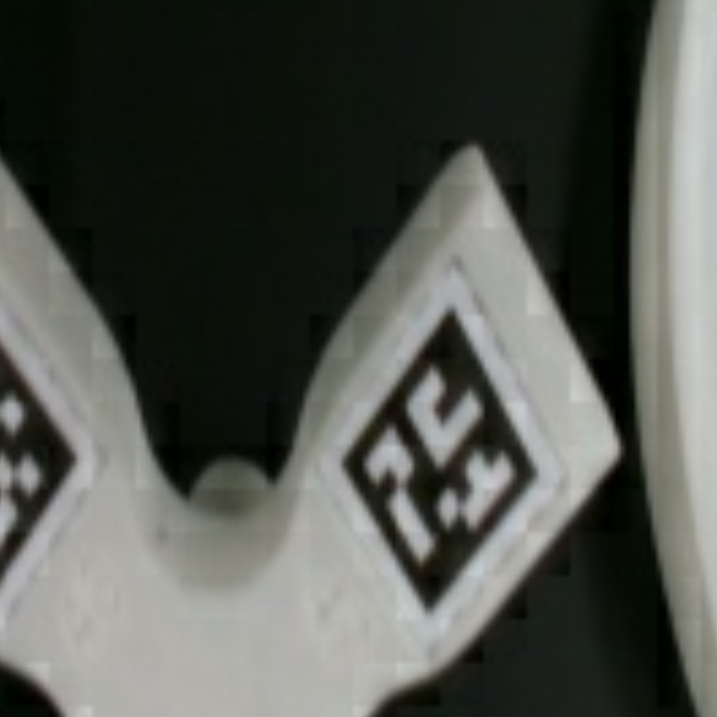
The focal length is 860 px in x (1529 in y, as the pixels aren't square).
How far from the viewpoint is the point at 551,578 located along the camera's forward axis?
17.4cm

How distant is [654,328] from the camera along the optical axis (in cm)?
16.7

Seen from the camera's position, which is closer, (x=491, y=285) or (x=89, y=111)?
(x=491, y=285)

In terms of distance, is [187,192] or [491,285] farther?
[187,192]

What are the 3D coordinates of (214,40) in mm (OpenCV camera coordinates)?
(-30, -37, 176)

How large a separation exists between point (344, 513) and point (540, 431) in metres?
0.028

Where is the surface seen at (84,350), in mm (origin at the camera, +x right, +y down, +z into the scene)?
(-39, -1, 119)

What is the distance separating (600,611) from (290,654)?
0.076 m

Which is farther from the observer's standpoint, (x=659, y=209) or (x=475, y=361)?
(x=659, y=209)

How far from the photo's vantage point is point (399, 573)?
124 millimetres

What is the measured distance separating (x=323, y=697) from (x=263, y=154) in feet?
0.236

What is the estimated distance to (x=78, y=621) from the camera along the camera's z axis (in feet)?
0.405

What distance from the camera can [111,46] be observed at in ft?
0.573

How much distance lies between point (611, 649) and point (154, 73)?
11.3cm

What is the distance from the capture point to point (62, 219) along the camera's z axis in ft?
0.563

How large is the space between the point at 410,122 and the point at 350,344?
6.3cm

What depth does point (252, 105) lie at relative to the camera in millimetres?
176

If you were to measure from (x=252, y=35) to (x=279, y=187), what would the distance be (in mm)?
19

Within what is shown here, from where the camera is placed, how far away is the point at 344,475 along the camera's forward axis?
12.0 centimetres

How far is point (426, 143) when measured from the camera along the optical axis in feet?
0.584

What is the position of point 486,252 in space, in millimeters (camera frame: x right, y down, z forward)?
(17, -8, 113)
